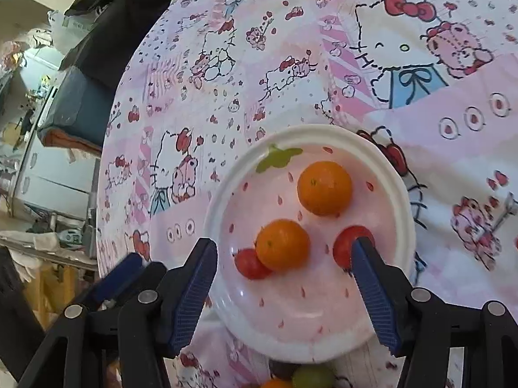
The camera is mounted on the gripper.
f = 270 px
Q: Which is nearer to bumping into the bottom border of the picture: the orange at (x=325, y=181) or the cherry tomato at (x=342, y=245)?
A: The cherry tomato
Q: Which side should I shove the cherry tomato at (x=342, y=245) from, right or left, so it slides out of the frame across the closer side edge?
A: Left
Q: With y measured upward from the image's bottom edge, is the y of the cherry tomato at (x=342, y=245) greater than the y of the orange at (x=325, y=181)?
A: No
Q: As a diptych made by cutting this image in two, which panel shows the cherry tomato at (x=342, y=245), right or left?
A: Right
